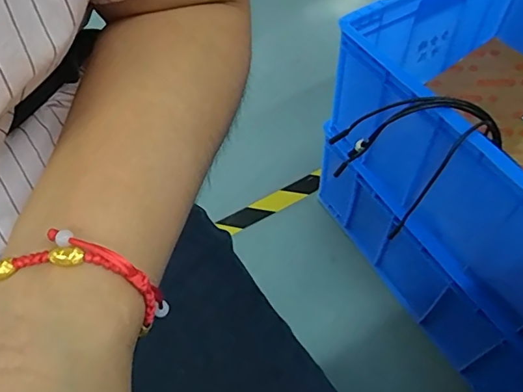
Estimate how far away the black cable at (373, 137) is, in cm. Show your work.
Edge pixels: (387, 236), (501, 141)
Real size ≈ 20.9 cm
Size in the image = √((501 − 387)² + (236 − 141)²) = 148 px
Focal length ≈ 480 px
Depth = focal length × real size / size in the image = 480 × 20.9 / 148 = 67.8 cm
